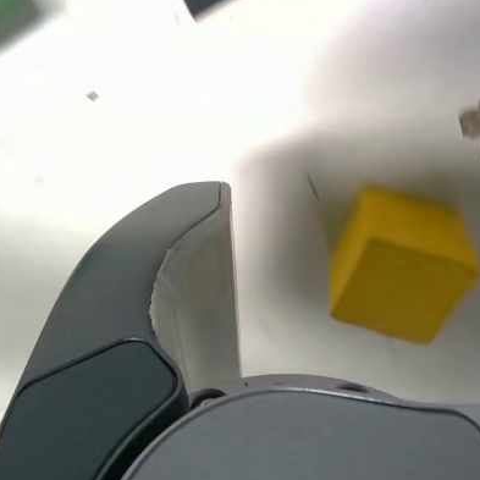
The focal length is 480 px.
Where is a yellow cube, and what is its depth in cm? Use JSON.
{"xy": [404, 264], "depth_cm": 16.3}
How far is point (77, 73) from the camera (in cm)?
18.9
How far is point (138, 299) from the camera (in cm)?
8.1
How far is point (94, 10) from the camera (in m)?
0.174
